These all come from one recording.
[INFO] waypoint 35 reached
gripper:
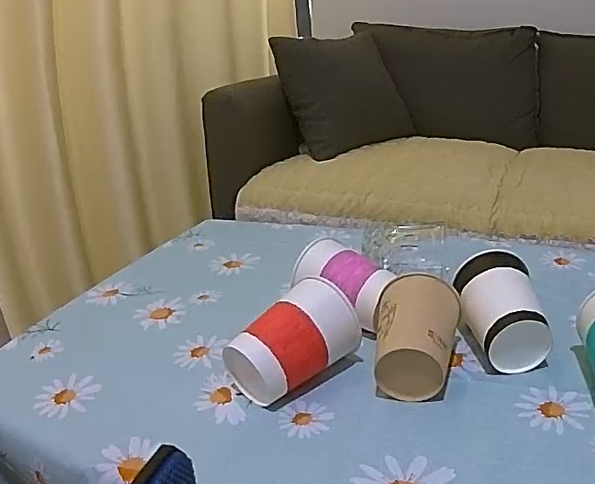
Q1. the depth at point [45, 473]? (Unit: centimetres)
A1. 36.5 centimetres.

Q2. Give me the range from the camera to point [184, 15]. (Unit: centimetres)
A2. 133.9 centimetres.

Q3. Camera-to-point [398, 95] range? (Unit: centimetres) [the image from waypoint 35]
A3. 141.5 centimetres.

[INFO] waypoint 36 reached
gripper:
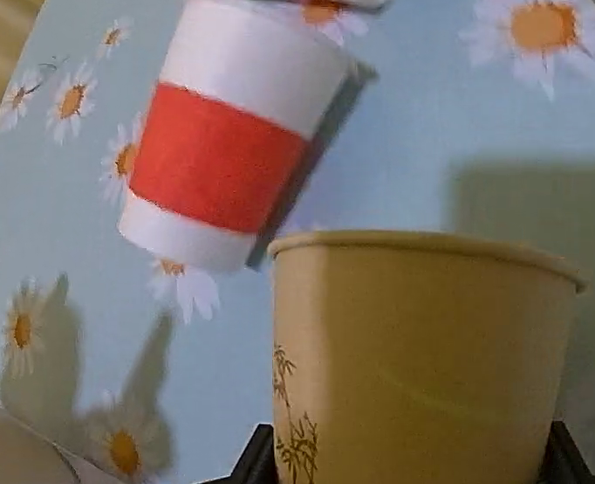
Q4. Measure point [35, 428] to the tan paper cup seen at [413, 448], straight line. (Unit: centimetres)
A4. 28.8 centimetres.

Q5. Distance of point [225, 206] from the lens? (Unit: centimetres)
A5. 18.6 centimetres.

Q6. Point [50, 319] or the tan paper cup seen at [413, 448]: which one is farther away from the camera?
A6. Point [50, 319].

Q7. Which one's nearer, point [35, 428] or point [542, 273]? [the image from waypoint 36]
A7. Point [542, 273].

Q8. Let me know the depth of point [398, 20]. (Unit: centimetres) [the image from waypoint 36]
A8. 21.5 centimetres.

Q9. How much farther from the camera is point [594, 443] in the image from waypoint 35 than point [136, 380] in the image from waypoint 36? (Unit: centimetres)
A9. 5.2 centimetres.

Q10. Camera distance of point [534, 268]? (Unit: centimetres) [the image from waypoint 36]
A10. 8.3 centimetres.

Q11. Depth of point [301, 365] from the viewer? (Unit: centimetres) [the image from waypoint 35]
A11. 38.4 centimetres.

